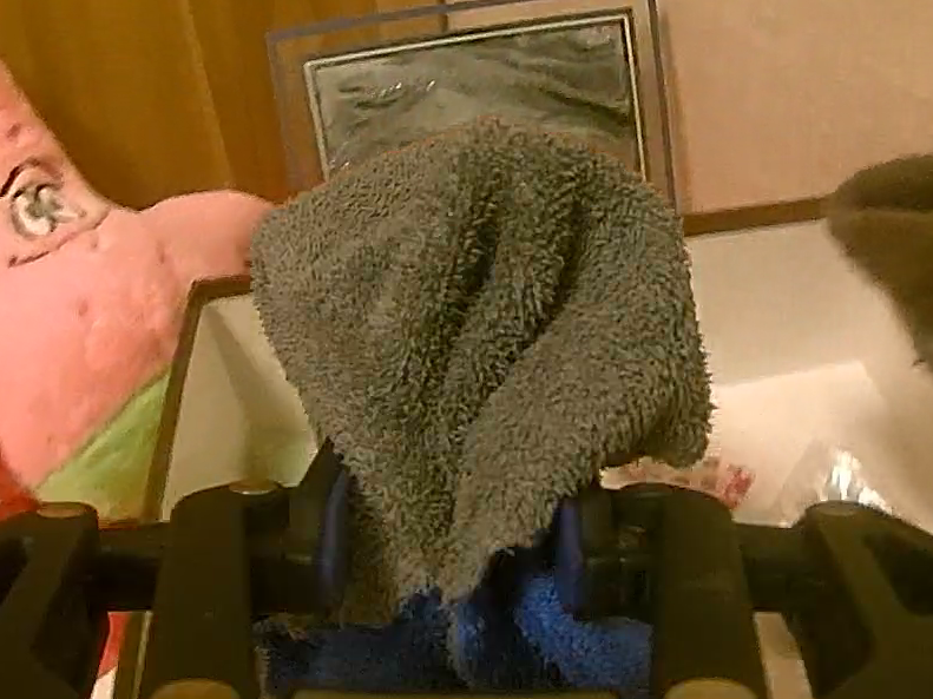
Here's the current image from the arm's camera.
[request] A card covers exactly one half of the image, right or left. Which half must it be if the pink starfish plush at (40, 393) is hidden?
[reply] left
[request] Which way should the gripper drift, left or right, to steer clear of the pink starfish plush?
[reply] right
